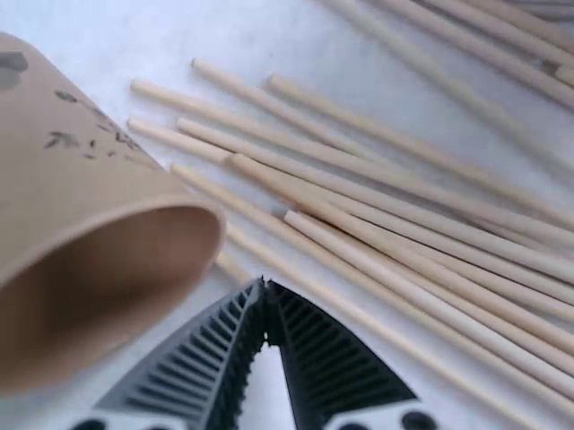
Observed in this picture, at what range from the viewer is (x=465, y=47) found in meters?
0.151

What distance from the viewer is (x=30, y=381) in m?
0.115

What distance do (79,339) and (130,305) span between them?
0.018m

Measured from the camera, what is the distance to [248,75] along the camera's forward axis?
0.513 ft

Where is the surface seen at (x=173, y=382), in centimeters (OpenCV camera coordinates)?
(-2.4, 3.5, 8.5)

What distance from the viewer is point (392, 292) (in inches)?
5.39

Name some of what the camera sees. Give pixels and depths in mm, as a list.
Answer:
- chopsticks (387, 224): 141 mm

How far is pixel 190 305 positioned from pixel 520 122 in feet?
0.439

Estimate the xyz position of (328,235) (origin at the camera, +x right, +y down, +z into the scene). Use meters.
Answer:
(0.014, 0.007, 0.141)

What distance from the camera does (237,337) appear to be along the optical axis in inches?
3.89

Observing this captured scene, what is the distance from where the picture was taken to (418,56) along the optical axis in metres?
0.152

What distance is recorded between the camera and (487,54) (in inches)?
5.88

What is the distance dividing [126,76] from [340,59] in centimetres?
8.4

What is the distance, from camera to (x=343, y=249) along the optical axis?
13.9cm

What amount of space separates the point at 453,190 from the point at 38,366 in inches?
5.63
